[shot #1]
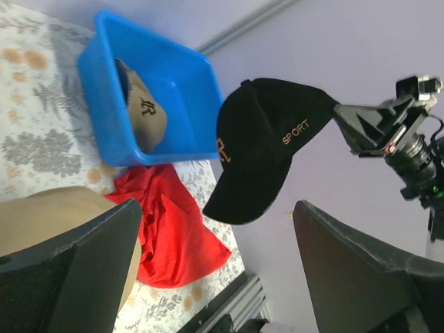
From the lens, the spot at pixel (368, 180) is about 77 centimetres away.
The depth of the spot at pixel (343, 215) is 81 centimetres.
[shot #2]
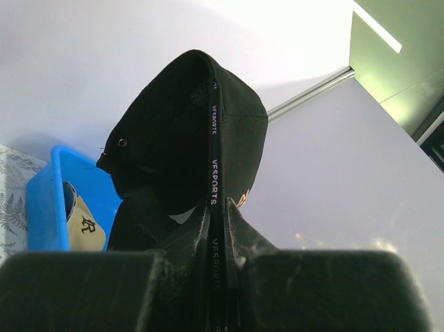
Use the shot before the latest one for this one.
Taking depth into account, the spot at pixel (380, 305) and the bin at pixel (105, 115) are 57 centimetres apart.
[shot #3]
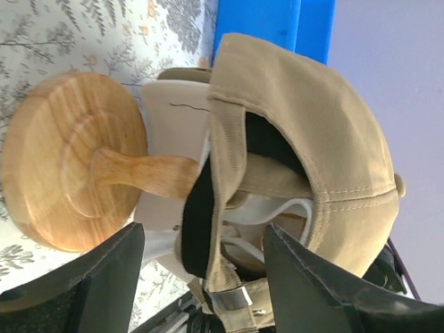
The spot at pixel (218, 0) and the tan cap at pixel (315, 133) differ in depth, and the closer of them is the tan cap at pixel (315, 133).
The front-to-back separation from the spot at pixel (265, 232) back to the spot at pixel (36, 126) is 10 centimetres.
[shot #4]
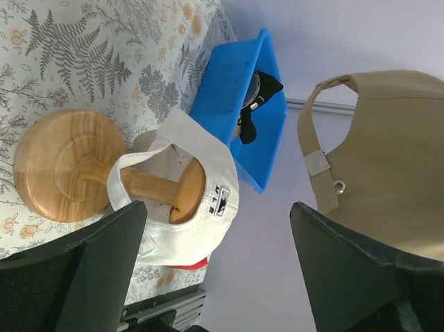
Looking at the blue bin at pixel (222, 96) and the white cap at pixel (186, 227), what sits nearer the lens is the white cap.
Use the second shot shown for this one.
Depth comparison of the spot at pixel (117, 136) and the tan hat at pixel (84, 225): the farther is the tan hat at pixel (84, 225).
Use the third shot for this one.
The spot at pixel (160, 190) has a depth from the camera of 27 centimetres.
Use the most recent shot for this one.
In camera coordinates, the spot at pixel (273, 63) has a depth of 68 centimetres.
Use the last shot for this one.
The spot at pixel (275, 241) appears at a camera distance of 90 centimetres.
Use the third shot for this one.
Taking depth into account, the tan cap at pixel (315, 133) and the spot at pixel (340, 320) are 13 centimetres apart.
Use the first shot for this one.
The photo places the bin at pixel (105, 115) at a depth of 56 centimetres.
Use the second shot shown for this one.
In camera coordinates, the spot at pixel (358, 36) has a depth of 139 centimetres.
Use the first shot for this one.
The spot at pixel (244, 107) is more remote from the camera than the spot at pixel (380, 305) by 40 centimetres.
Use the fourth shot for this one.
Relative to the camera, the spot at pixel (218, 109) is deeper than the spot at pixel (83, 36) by 22 centimetres.
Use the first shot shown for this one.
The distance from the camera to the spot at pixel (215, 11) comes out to 79 centimetres.
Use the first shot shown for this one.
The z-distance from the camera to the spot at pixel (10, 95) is 49 centimetres.
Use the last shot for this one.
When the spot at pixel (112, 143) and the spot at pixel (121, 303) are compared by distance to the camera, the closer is the spot at pixel (121, 303).
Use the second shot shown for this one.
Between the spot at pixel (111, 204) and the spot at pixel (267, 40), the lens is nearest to the spot at pixel (267, 40).
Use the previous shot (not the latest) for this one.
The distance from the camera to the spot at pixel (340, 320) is 6 centimetres.
